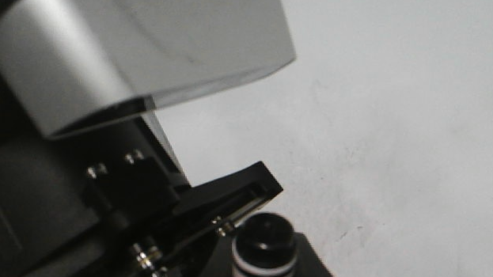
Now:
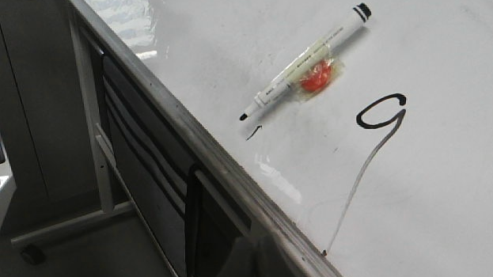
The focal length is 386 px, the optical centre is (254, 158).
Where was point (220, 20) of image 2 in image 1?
[289, 144]
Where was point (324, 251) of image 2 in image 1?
out of view
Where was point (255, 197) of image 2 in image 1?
out of view
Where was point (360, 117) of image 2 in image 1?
out of view
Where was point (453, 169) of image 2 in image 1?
out of view
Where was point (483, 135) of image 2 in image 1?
out of view
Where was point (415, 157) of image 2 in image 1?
out of view
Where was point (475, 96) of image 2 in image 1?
out of view
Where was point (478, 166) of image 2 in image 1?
out of view
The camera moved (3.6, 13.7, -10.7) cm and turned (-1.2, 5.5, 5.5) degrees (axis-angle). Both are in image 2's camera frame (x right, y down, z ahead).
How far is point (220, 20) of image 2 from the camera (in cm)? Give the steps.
Match in image 1: (289, 144)
Lens distortion: small
Without the rotation = (289, 144) rotated by (1.2, -5.5, -5.5) degrees = (250, 134)
Disparity in y = 134 - 20 = 114 px
Pixels from centre = 134 - 158 = -24 px
Depth = (focal length × move down - pixels from centre × move ahead) / disparity = (386 × 13.7 - (-24) × (-10.7)) / 114 = (5288.2 - 256.8) / 114 = 5031.4 / 114 = 44.1 cm
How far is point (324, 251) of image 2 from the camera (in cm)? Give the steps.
Match in image 1: out of view, so can't triangulate
Depth by eye ≈ 28.1 cm
